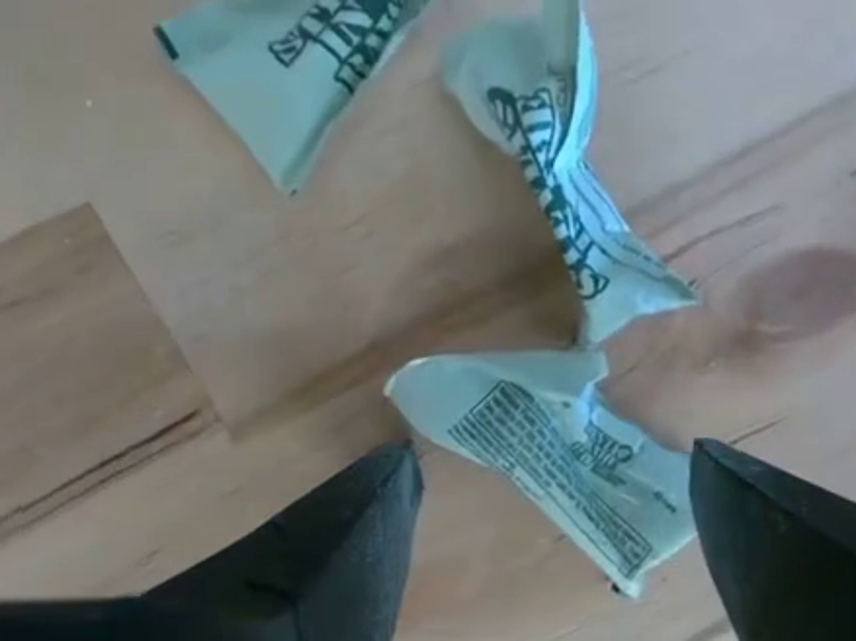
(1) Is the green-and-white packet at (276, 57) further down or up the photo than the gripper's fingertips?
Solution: up
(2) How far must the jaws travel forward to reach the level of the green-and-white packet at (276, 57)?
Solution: ~1 cm
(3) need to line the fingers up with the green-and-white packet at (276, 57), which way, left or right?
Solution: left
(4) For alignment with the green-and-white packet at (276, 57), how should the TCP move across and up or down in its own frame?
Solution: left by 4 cm / up by 6 cm
